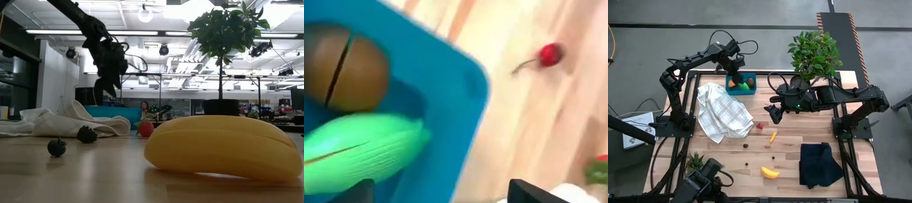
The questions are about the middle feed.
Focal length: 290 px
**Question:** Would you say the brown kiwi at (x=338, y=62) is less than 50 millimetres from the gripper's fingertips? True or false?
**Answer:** false

